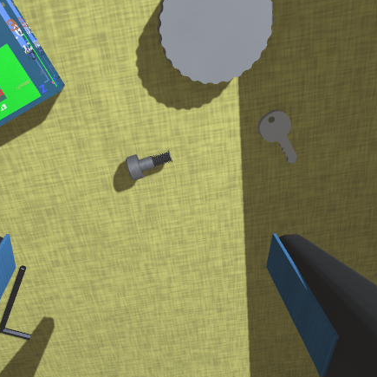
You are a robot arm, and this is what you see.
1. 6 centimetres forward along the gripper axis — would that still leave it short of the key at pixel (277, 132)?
Yes.
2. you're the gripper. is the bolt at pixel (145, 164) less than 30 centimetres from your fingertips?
Yes.
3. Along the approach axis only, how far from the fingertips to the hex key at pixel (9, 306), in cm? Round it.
Close to 13 centimetres.
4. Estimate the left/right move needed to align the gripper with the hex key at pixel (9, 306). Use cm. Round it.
Something like 10 centimetres to the left.
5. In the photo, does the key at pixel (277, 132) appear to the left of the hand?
No.
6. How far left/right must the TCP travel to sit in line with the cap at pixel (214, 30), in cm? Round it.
4 centimetres to the right.
